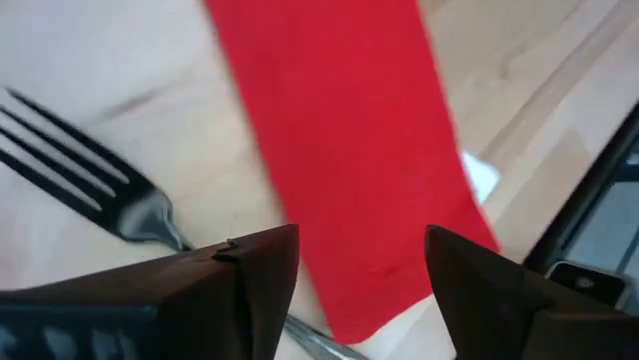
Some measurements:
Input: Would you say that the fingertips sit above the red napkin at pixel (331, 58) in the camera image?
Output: no
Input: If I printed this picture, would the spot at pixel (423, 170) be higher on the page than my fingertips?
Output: yes
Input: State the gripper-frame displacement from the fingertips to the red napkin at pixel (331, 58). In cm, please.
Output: 0.5 cm to the left, 5.9 cm up, 8.6 cm forward
